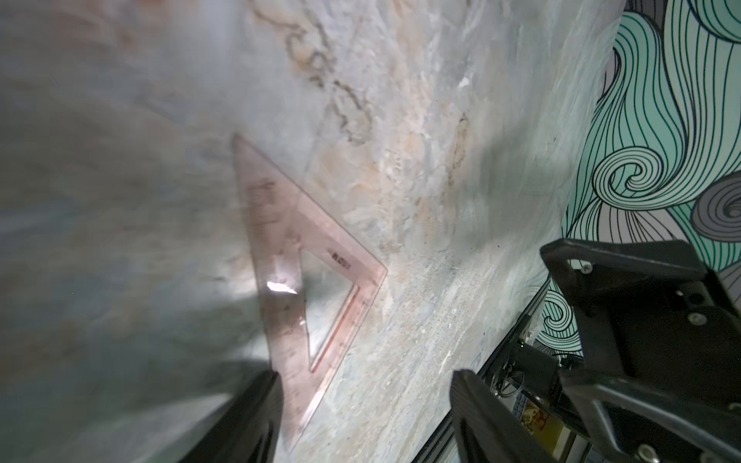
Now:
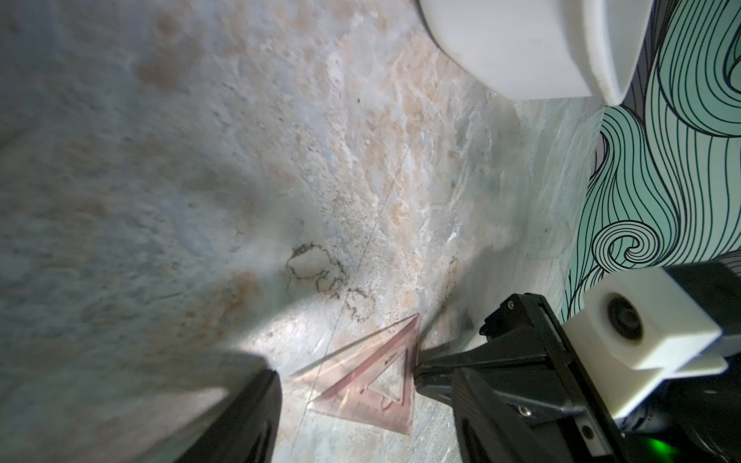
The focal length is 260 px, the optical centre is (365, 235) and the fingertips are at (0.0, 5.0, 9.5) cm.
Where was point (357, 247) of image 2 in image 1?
[346, 16]
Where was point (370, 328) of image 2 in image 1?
[366, 162]
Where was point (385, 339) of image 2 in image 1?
[386, 189]
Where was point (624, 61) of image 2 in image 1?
out of view
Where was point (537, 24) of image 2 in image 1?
out of view
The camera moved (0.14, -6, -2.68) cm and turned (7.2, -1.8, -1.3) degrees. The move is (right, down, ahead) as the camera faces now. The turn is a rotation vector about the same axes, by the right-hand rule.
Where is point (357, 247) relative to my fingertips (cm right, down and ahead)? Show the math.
Match in image 1: (346, 16)
Lens distortion: small
Corrected for the turn = (346, 16) rotated by (-7.2, 1.8, 1.3) degrees = (360, 67)
Parallax in y = 67 - 247 = -180 px
Pixels from centre = 67 - 235 = -168 px
Depth = (focal length · move down - pixels from centre · move ahead) / parallax = (260 · (-6) - (-168) · (-2.68)) / (-180) = (-1560 - 450.24) / (-180) = -2010.24 / (-180) = 11.2 cm
Right of the camera = (x - centre x) · depth / focal length = (357 - 365) · 11.2 / 260 = -0.3 cm
Down from the camera = (y - centre y) · depth / focal length = (247 - 235) · 11.2 / 260 = 0.5 cm
Offset = (right, down, depth) - fingertips = (-0.3, 0.5, 11.2) - (0.0, 5.0, 9.5) = (-0.3, -4.5, 1.7) cm
If I closed now, would that point be between the fingertips? no
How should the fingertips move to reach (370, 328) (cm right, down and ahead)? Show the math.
Match in image 1: (366, 162)
Lens distortion: small
Corrected for the turn = (366, 162) rotated by (-7.2, 1.8, 1.3) degrees = (375, 196)
Parallax in y = 196 - 328 = -132 px
Pixels from centre = 196 - 235 = -39 px
Depth = (focal length · move down - pixels from centre · move ahead) / parallax = (260 · (-6) - (-39) · (-2.68)) / (-132) = (-1560 - 104.52) / (-132) = -1664.52 / (-132) = 12.6 cm
Right of the camera ≈ 0.3 cm
Down from the camera ≈ 4.2 cm
Offset = (right, down, depth) - fingertips = (0.3, 4.2, 12.6) - (0.0, 5.0, 9.5) = (0.3, -0.8, 3.1) cm
If I closed now, would that point be between the fingertips? no
